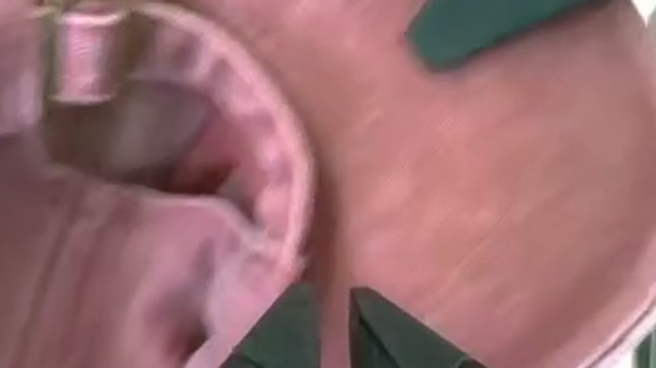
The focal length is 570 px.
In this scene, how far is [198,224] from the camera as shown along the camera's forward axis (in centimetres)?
12.8

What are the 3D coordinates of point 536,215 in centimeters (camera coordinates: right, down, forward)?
(4.2, 0.7, 11.7)

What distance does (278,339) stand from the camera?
79 mm

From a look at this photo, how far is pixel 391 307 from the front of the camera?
0.094 m

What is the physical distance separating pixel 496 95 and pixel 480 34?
14mm

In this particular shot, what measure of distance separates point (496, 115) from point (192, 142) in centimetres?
6.7

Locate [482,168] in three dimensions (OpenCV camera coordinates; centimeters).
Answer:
(3.2, -0.3, 12.2)

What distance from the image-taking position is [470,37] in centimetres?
12.0

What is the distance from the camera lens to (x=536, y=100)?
0.401ft

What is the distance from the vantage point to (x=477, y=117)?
0.124 metres

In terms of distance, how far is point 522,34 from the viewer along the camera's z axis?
11.7cm

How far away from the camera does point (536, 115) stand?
122mm

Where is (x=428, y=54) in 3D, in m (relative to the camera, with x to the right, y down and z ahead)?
(0.021, -0.027, 0.124)

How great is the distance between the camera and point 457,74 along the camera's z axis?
0.126 meters
